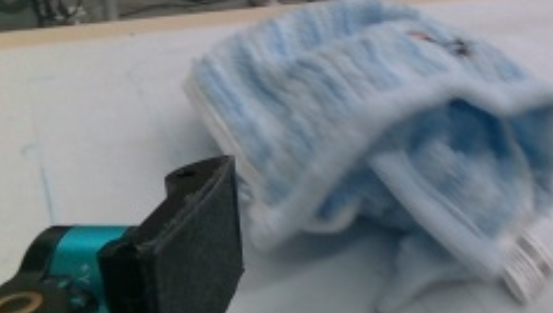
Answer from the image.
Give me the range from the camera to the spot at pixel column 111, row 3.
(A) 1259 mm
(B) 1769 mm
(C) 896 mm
B
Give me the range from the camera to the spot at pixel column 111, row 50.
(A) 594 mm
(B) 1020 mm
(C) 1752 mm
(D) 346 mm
D
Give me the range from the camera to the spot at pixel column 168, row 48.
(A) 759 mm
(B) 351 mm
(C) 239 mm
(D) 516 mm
B
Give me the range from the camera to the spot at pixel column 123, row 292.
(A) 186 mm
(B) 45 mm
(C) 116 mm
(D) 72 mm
D
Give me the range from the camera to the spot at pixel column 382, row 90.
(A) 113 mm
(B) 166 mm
B
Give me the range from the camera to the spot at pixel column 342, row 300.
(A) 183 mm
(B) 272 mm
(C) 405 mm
A
